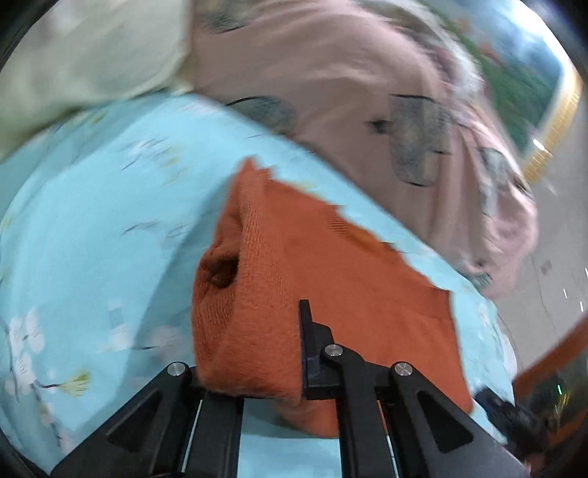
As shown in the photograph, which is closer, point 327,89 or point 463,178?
point 327,89

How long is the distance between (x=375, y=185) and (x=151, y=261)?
43.0cm

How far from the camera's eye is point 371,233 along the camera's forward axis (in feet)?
1.124

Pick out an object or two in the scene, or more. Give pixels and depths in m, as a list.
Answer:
- orange garment (331, 257): 0.274 m

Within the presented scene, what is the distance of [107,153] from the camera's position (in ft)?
0.606

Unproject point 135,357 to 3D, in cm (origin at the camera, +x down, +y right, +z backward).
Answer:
(7.3, -10.4, -11.4)

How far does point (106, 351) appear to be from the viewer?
0.336 ft

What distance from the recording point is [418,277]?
36.5 centimetres

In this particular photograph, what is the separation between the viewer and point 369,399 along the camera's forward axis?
0.175 ft

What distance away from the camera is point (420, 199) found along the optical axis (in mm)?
440

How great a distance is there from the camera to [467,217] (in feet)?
1.530

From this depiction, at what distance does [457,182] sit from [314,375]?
0.554 m

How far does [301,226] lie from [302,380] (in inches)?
8.69

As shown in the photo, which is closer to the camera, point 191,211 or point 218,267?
point 218,267

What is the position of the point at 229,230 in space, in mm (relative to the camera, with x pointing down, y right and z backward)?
(-14, -47, -170)

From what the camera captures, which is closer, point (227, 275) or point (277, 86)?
point (227, 275)

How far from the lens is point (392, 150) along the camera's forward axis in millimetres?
383

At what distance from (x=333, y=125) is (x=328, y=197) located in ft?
0.477
